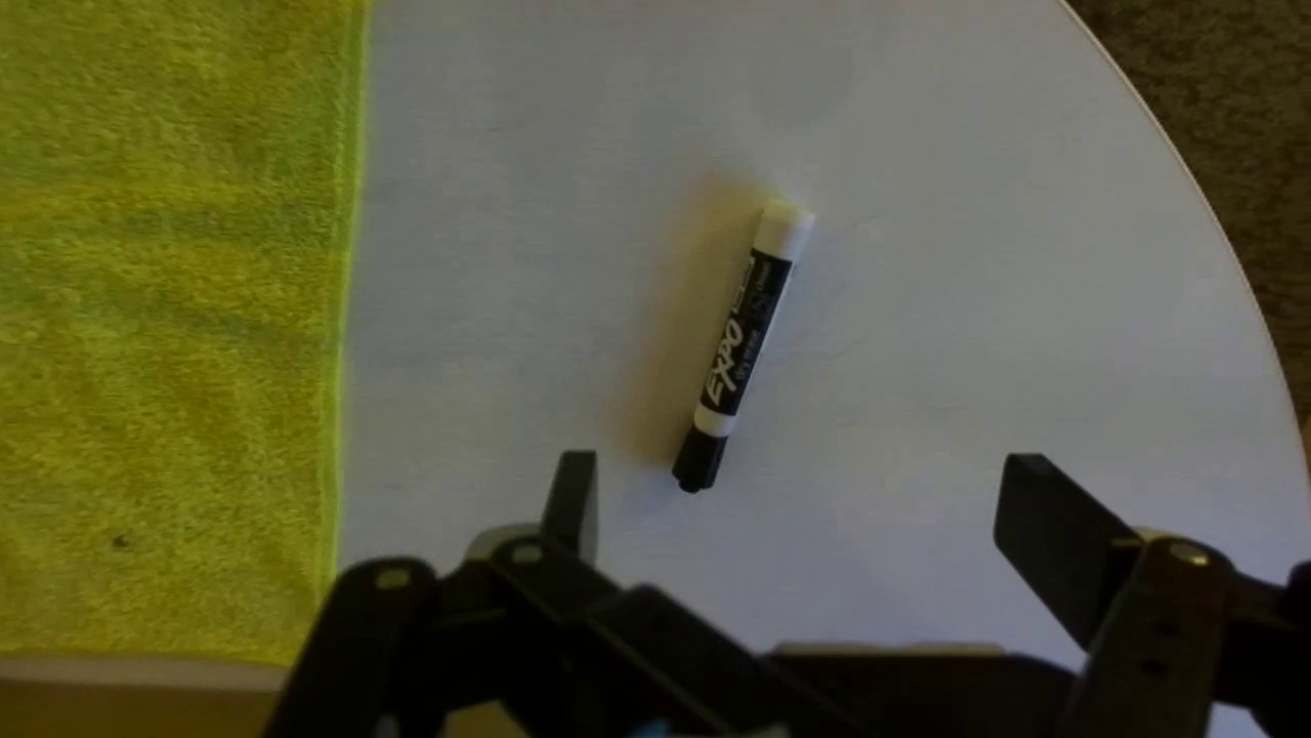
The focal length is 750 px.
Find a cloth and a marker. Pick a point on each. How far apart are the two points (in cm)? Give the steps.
Cloth: at (164, 339), depth: about 27.2 cm
Marker: at (743, 327), depth: about 29.3 cm
Offset in the image plane: about 21.1 cm
Depth offset = 29.3 - 27.2 = 2.1 cm
Total distance = sqrt(offset in the image plane^2 + depth offset^2) = sqrt(21.1^2 + 2.1^2) = 21.2 cm
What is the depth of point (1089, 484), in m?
0.363
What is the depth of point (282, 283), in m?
0.270
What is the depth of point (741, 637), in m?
0.371
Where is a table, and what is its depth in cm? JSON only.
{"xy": [952, 256], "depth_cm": 30.7}
